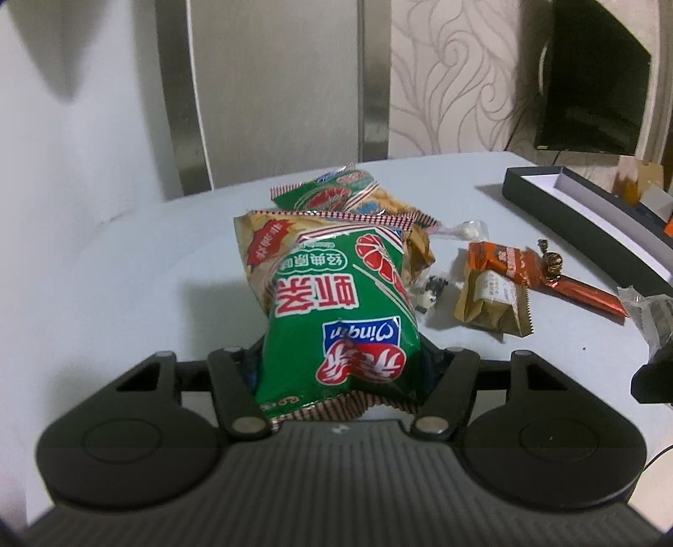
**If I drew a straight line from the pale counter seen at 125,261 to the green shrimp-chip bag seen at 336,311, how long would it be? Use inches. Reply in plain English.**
Straight-line distance, the pale counter seen at 125,261 to the green shrimp-chip bag seen at 336,311: 11.6 in.

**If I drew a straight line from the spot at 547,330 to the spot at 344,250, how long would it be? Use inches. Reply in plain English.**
Straight-line distance, the spot at 547,330 to the spot at 344,250: 7.5 in.

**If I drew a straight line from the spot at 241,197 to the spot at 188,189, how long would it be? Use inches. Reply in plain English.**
Straight-line distance, the spot at 241,197 to the spot at 188,189: 6.0 in.

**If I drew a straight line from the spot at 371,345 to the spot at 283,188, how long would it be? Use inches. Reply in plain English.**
Straight-line distance, the spot at 371,345 to the spot at 283,188: 9.6 in.

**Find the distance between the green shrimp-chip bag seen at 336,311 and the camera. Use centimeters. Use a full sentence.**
The green shrimp-chip bag seen at 336,311 sits 11.7 cm from the camera.

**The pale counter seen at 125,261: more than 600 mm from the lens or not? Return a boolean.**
false

